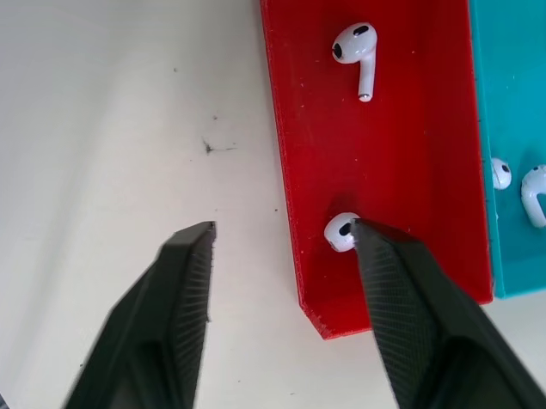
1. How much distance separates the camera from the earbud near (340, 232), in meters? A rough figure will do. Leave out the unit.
0.15
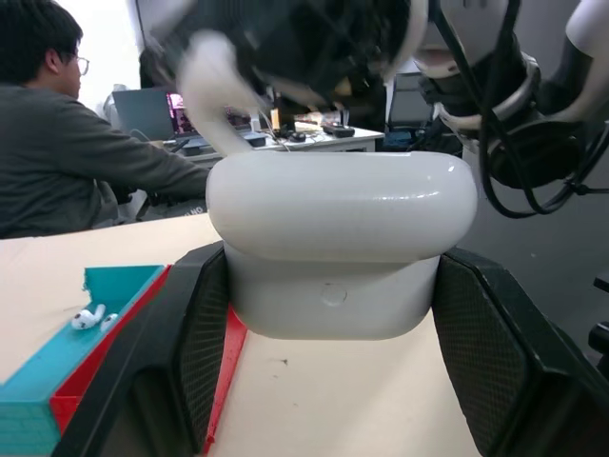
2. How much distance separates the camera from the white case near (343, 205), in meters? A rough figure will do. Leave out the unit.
0.07
